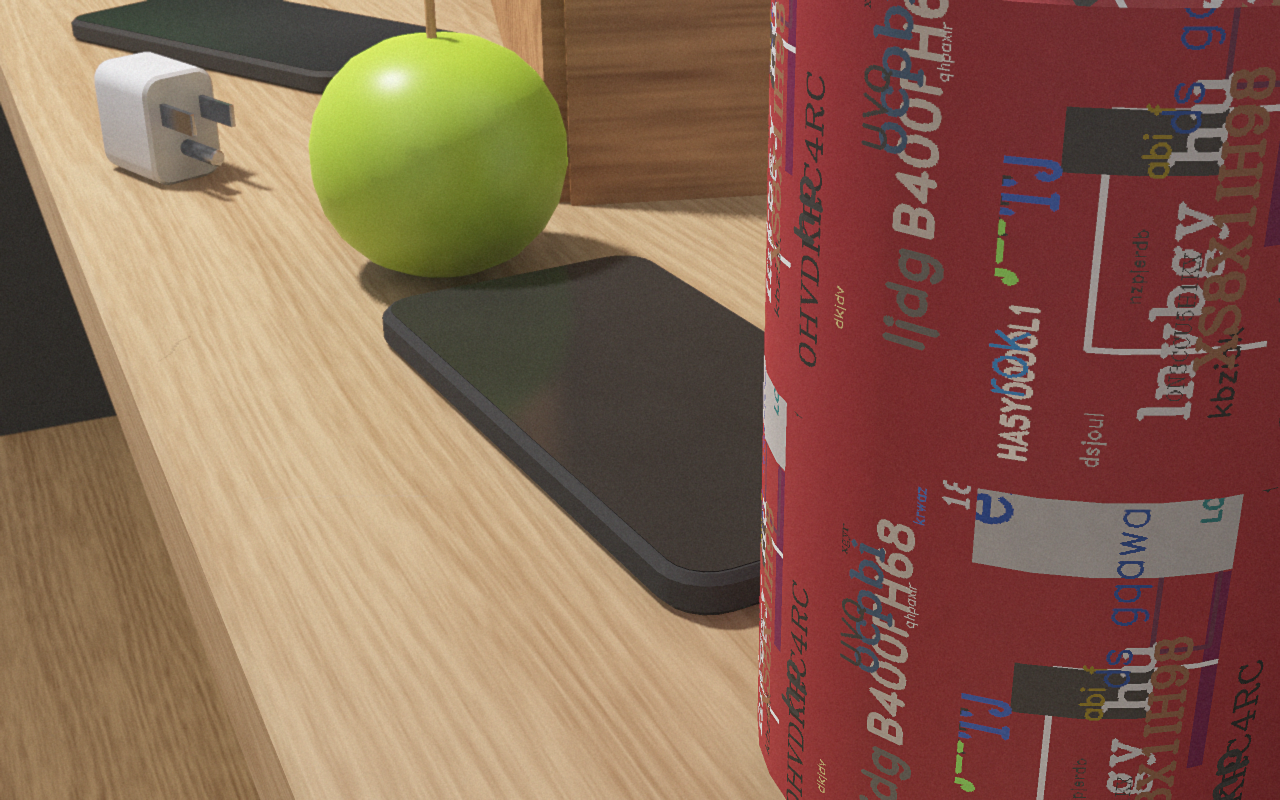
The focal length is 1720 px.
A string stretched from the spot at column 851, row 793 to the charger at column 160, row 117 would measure 34.3 cm.
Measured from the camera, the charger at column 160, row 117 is 49.2 cm away.
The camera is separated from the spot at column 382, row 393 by 36.9 cm.
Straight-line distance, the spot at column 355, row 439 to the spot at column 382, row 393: 2.2 cm.
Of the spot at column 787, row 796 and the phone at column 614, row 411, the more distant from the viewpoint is the phone at column 614, row 411.
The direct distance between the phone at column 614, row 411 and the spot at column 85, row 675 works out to 136.5 cm.
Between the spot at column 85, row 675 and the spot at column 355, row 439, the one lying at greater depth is the spot at column 85, row 675.
